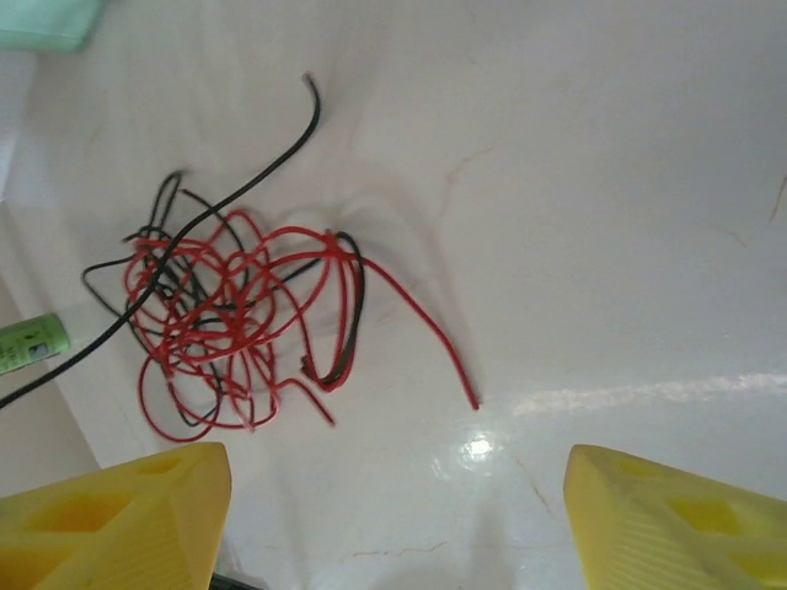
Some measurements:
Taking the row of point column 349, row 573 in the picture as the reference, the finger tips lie above it.
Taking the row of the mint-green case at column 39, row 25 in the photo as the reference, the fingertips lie below it.
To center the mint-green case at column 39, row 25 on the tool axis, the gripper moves 21.0 cm to the left and 8.7 cm up.
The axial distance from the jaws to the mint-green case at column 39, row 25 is 25.1 cm.
